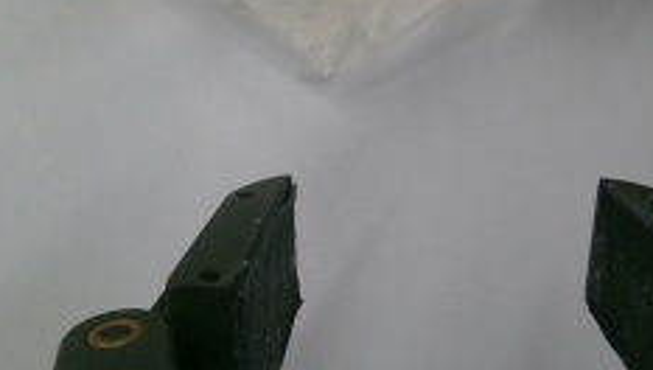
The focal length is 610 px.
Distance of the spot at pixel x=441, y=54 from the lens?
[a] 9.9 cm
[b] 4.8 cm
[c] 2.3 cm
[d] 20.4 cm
d
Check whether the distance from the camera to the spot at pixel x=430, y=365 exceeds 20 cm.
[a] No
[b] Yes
a
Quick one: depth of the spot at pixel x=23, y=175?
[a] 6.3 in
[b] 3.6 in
a
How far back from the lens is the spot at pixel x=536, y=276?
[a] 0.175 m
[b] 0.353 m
a
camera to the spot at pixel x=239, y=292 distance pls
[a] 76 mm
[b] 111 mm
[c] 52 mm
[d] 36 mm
a
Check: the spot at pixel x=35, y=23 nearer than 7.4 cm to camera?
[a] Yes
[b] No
b
